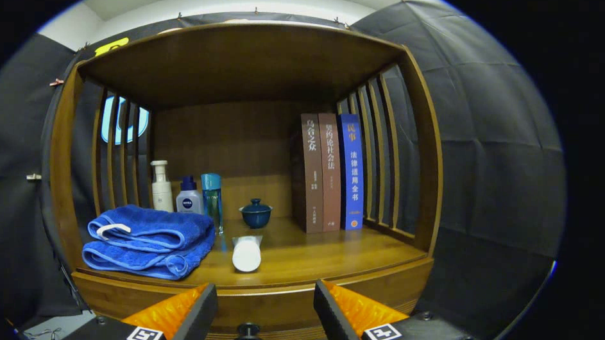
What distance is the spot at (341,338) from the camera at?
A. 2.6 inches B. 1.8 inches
A

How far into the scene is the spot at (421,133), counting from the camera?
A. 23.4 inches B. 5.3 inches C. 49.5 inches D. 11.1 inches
D

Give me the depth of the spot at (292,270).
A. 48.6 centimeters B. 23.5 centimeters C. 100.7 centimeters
B

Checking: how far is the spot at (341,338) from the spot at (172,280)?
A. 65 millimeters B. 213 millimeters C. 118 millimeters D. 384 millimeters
B

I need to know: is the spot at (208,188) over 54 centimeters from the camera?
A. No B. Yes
A

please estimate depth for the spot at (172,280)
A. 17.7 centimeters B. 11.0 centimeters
A

